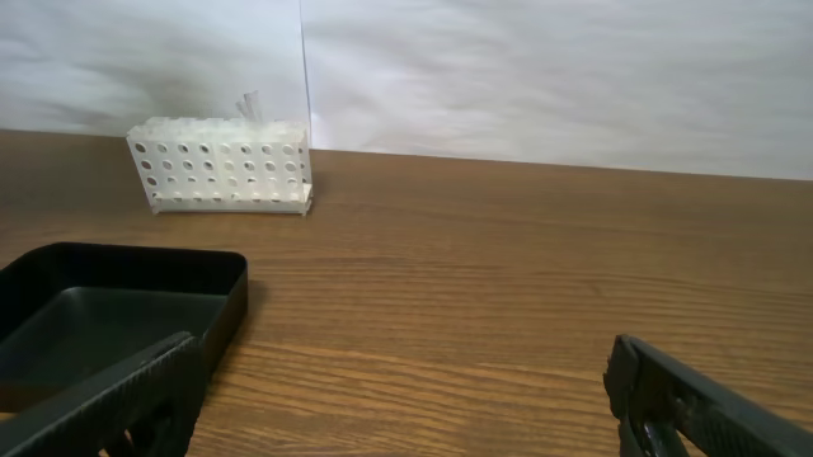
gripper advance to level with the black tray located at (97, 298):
20.7 cm
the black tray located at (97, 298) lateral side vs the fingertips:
left
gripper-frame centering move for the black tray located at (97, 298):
left 26.8 cm, then down 14.4 cm
